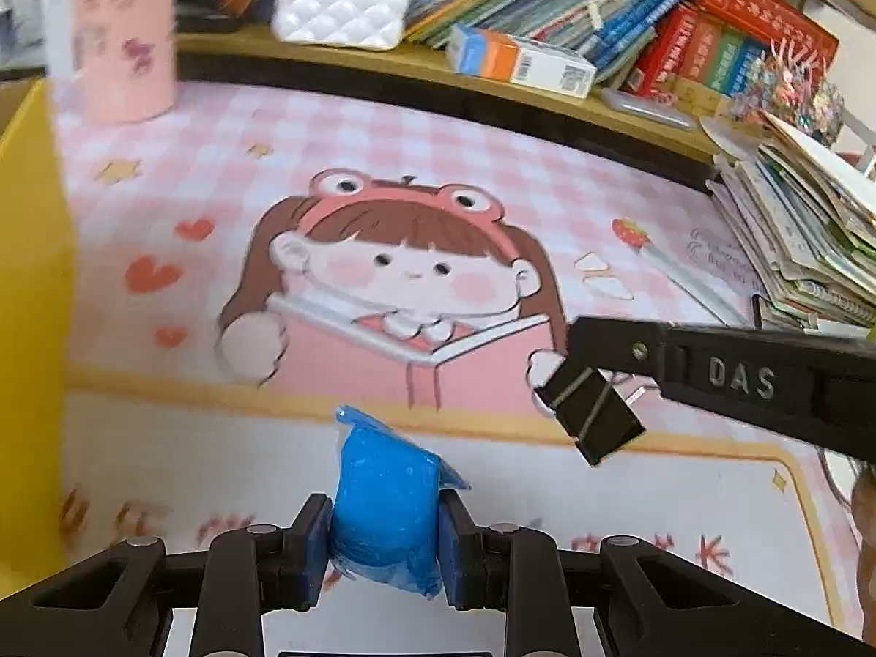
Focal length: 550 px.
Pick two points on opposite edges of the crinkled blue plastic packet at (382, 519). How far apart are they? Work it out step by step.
Physical size ≈ 3.9 cm
Edge pixels: (366, 578), (406, 439)
Apparent size = √((406 − 366)² + (578 − 439)²) = 145 px
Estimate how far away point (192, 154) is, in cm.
37.2
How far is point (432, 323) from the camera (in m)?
0.30
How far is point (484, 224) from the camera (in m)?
0.37
